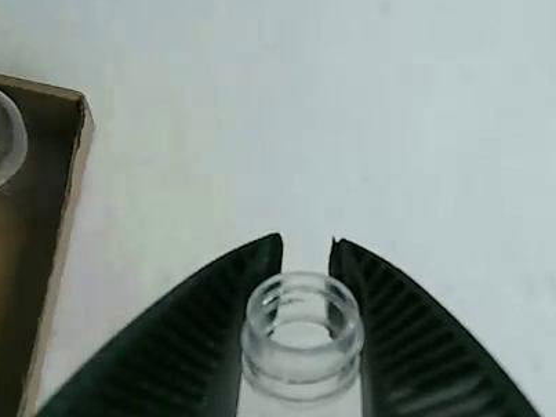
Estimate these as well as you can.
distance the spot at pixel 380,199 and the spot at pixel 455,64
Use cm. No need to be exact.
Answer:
About 9 centimeters
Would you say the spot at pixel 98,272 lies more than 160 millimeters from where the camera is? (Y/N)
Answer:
Y
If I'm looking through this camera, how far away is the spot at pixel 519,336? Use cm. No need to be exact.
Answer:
About 34 centimeters
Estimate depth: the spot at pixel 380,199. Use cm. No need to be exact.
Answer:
About 33 centimeters
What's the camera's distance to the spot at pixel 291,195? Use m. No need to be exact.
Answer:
About 0.32 meters
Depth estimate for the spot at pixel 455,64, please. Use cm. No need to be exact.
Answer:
About 35 centimeters
